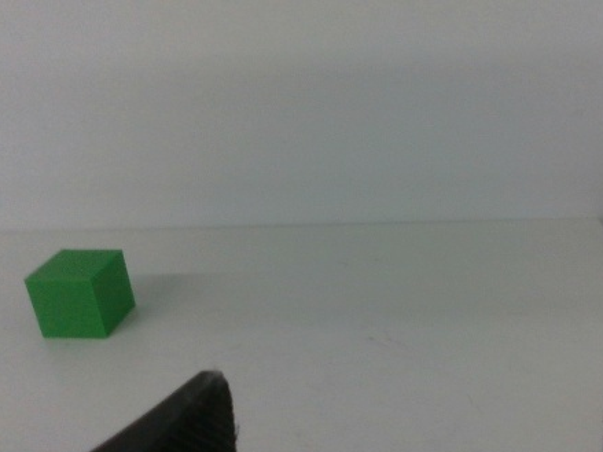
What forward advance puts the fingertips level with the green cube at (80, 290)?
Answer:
Still 31.2 cm.
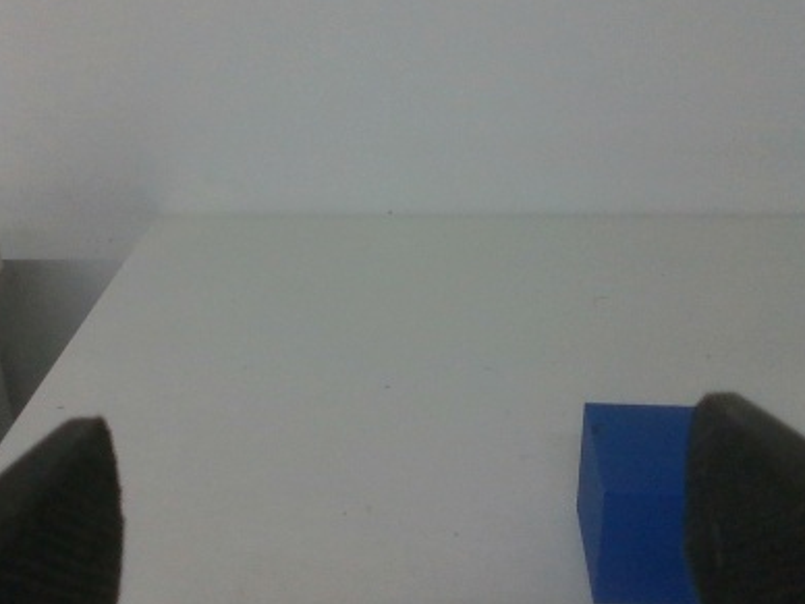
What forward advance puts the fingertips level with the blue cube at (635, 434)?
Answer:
Still 18.2 cm.
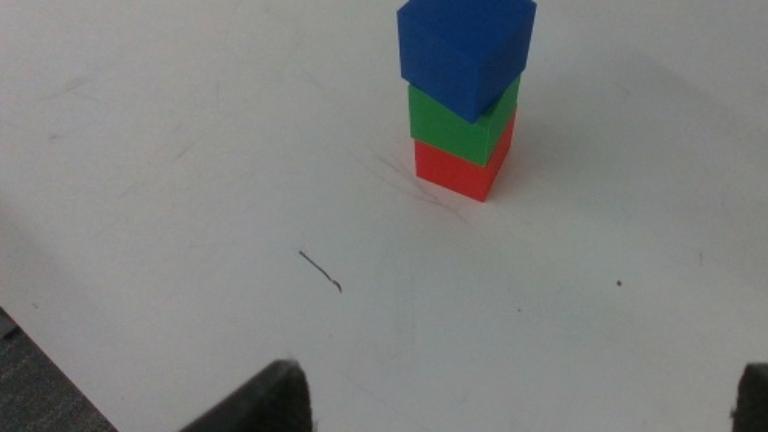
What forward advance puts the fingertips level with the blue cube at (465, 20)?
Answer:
Still 26.4 cm.
